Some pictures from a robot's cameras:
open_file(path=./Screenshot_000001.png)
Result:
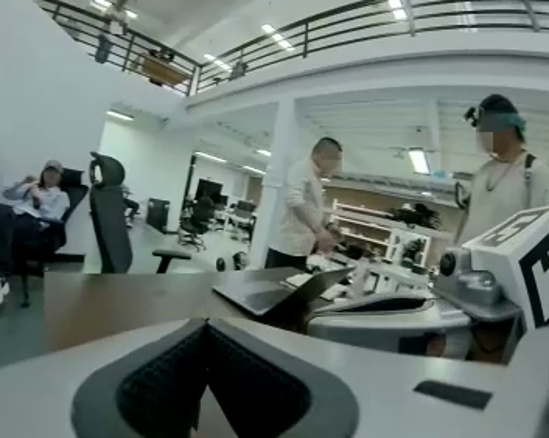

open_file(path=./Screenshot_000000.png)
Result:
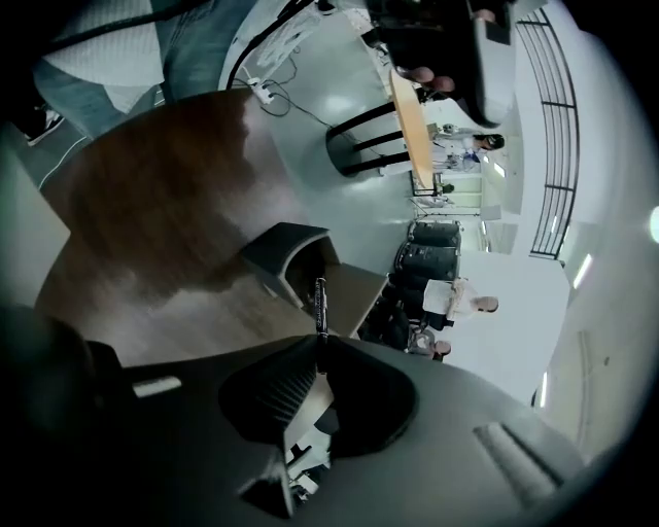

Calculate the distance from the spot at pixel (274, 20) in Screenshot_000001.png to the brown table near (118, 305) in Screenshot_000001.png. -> Estimated: 6.46m.
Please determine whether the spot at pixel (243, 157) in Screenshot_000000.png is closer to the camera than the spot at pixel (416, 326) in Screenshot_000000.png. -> Yep
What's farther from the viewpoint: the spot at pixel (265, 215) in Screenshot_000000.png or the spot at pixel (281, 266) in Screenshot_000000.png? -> the spot at pixel (265, 215) in Screenshot_000000.png
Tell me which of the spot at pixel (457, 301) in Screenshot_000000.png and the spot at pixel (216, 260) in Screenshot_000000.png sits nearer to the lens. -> The spot at pixel (216, 260) in Screenshot_000000.png, by the look of it.
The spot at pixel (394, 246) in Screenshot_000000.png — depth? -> I'd say 2.46m.
